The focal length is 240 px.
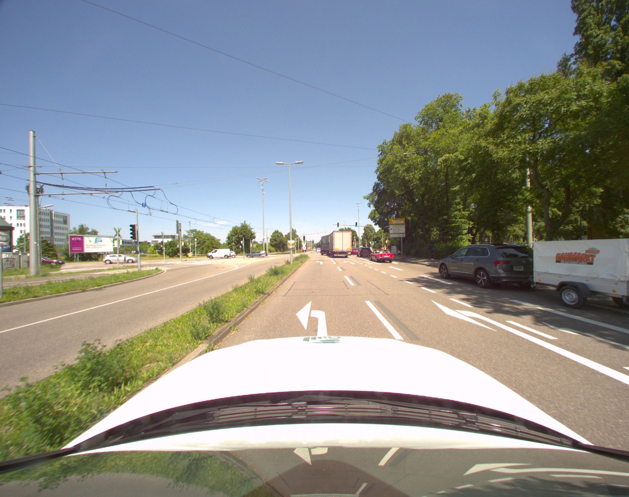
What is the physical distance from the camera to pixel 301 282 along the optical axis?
10.6 m

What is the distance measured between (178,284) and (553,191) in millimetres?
21495

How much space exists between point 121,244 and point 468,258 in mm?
33597

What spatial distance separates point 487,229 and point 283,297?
57.2 ft

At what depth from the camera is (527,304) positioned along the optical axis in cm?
617

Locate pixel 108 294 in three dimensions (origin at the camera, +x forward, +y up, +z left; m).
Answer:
(9.27, -1.84, 8.28)

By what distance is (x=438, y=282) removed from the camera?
33.4ft

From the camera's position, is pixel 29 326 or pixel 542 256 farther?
pixel 542 256

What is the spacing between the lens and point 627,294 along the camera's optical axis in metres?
4.87

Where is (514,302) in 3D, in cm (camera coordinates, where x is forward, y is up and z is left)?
(625, -147, -520)

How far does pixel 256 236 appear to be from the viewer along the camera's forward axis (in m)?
79.0

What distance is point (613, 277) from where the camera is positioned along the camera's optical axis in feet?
16.8

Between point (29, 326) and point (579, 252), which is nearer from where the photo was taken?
point (29, 326)

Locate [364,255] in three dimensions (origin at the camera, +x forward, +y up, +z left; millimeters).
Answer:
(36748, -1283, -7152)

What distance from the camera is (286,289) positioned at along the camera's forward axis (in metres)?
8.78

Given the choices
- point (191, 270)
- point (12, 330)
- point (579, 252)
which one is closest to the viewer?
point (12, 330)

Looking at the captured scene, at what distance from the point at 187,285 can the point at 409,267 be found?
48.8ft

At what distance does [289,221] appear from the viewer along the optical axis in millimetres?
20015

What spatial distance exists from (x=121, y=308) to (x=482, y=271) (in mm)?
11929

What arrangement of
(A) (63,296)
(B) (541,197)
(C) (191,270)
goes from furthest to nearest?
(C) (191,270) → (B) (541,197) → (A) (63,296)

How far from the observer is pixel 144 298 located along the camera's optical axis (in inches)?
319

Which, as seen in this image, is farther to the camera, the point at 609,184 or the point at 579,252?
the point at 609,184

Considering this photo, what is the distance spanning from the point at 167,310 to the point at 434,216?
2607 centimetres
